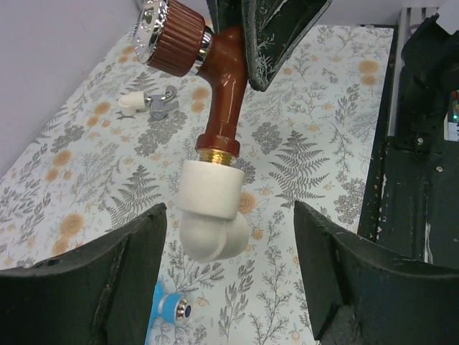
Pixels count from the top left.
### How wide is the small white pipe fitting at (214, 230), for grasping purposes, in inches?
1.2 inches.

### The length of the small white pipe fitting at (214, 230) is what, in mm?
53 millimeters.

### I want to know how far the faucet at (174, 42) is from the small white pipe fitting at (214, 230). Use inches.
4.0 inches.

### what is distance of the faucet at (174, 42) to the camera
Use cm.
14.5 centimeters.

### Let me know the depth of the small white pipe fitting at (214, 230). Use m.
0.151 meters.

